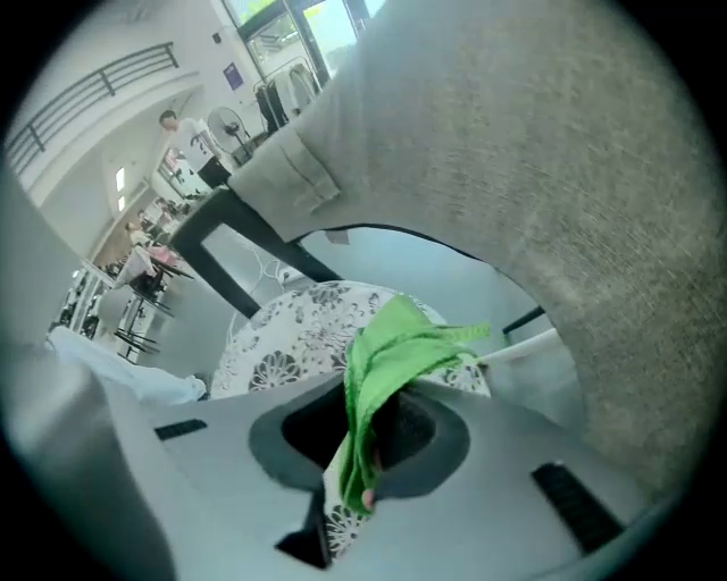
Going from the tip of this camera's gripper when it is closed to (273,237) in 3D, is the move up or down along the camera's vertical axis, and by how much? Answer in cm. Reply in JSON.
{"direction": "up", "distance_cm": 12.3}

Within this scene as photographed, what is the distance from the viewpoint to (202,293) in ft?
4.186

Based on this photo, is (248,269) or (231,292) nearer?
(231,292)

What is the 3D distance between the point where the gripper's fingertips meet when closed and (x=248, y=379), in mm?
211

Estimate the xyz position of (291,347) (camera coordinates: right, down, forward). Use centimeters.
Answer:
(-9.7, 8.6, 22.2)

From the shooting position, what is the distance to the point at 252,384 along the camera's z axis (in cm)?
20.6

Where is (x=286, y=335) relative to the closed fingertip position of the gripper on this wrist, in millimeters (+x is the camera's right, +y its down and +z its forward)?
(-101, 18, 127)

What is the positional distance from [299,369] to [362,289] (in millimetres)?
141

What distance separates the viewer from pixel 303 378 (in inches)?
7.83

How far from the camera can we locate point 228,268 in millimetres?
1335

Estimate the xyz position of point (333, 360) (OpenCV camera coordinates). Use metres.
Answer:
(-0.034, 0.091, 0.200)

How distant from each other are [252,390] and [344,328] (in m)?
0.168

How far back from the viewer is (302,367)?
0.206 m

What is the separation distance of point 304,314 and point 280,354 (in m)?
0.068

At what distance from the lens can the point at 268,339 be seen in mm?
236

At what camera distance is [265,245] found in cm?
22.5

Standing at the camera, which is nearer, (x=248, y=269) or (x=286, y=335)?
(x=286, y=335)

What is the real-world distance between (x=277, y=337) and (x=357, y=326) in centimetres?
12.4

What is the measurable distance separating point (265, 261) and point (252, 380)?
3.939ft

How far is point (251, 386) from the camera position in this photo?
0.671ft

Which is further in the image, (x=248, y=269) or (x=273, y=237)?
(x=248, y=269)

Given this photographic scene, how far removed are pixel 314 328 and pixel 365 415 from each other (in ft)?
0.479

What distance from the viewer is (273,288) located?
3.370 feet

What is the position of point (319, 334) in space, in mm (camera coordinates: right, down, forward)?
(-55, 64, 223)
